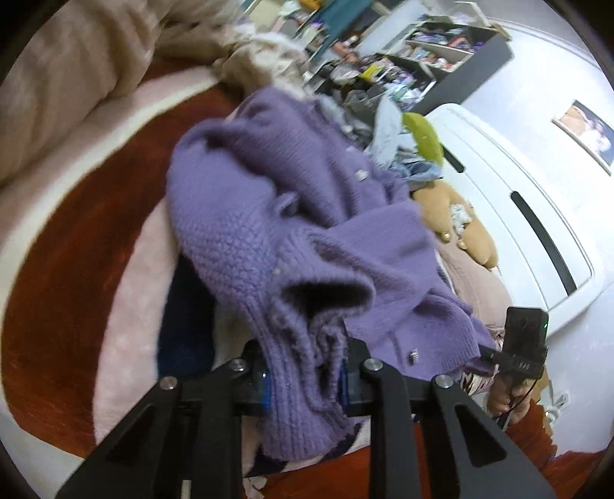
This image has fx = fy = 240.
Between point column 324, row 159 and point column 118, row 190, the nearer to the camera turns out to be point column 118, row 190.
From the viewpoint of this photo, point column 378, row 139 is 22.5 in away.
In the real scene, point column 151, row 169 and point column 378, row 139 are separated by 23.3 in, point to point.
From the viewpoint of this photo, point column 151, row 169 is 6.4 in away.
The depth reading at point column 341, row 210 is 10.2 in.
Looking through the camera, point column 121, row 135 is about 6.0 in away.
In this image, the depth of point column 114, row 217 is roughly 4.7 in.
